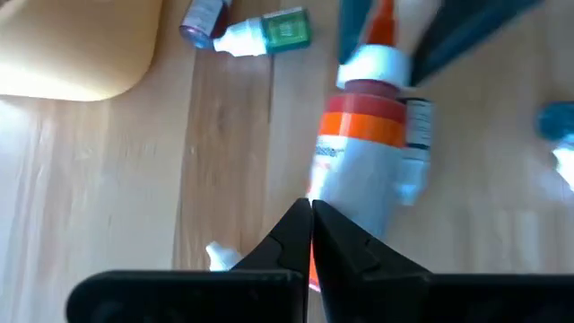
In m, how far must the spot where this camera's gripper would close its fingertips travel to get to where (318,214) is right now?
0.019

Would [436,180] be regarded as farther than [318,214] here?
Yes

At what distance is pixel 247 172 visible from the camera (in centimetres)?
15.0

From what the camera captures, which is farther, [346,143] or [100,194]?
[100,194]

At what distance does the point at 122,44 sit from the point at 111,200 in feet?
0.258

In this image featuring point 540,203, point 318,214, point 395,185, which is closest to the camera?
point 318,214

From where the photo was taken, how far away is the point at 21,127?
0.522ft

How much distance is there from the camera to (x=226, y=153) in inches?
5.99

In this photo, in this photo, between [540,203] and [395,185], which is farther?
[540,203]

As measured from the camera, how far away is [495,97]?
0.149 m

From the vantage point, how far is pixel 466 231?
141mm

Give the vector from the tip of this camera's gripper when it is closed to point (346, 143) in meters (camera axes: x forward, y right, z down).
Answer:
(-0.001, 0.011, -0.027)

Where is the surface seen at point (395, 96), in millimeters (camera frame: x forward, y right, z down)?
(114, 42, -26)

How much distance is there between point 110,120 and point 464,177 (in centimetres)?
18.8

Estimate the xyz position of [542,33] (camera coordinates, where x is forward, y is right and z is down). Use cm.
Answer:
(15.2, 13.4, -6.9)

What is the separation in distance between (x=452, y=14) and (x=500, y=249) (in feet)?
0.364

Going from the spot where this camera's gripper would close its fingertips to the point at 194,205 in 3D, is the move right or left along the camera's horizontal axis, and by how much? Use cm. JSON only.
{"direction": "left", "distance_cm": 5.9}

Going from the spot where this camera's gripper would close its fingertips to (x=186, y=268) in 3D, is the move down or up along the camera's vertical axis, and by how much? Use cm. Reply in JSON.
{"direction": "down", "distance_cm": 3.4}

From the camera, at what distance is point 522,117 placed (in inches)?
5.79

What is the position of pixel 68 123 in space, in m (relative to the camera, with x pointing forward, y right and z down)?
(0.158, -0.121, -0.022)

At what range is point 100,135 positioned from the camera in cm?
15.7

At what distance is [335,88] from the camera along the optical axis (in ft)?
0.505

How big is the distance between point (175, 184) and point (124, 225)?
0.111 feet

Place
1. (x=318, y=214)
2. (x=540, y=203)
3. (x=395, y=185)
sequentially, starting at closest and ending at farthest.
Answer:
(x=318, y=214), (x=395, y=185), (x=540, y=203)

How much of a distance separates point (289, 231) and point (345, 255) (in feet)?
0.057

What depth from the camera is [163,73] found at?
0.159 meters

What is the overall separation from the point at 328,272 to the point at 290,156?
0.077 m
